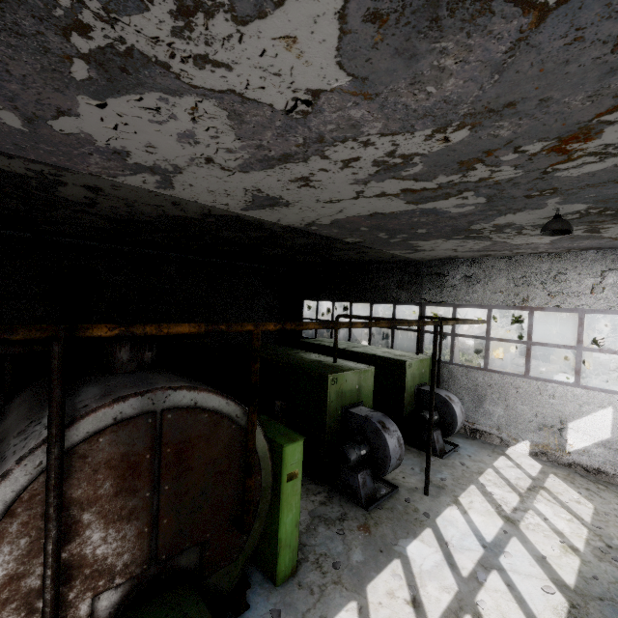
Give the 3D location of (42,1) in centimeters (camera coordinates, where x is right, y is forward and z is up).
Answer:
(-187, 218, 217)

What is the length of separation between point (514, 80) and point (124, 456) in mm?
5432

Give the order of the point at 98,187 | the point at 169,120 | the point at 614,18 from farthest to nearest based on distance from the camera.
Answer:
the point at 98,187, the point at 169,120, the point at 614,18

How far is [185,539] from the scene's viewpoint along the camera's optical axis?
4078 millimetres

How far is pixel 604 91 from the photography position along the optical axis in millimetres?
2773

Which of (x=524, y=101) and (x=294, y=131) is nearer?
(x=524, y=101)

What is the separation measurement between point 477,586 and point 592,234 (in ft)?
26.8

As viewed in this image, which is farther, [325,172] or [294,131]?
[325,172]

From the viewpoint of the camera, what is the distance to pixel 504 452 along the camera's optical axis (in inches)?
423

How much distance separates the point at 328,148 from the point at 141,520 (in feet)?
17.0

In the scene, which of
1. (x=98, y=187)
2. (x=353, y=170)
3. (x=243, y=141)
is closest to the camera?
(x=243, y=141)

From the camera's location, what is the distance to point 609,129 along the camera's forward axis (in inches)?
132

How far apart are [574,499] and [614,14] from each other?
34.6ft

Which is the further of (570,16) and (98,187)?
(98,187)

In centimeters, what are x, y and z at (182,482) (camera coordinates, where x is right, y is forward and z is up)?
(-164, 401, -225)

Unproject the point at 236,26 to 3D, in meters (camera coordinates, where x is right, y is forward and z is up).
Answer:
(-0.54, 2.30, 2.10)

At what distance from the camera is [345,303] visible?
3042 cm

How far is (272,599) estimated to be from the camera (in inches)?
199

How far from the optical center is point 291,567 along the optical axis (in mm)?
5473

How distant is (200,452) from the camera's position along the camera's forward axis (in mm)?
4152

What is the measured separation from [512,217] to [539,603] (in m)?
7.09

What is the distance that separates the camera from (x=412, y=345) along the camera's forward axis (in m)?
31.1

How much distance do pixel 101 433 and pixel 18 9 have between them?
371 centimetres
